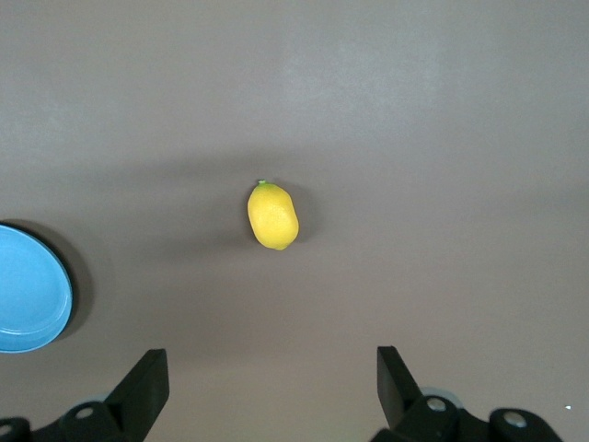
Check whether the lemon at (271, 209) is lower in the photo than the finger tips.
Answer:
No
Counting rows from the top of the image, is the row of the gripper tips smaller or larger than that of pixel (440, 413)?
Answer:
Smaller
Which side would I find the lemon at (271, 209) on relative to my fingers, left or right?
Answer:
Left
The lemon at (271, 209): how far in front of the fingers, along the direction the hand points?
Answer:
Around 28.1 cm
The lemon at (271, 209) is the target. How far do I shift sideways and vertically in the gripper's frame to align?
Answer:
Left by 1.8 cm, then up by 4.4 cm
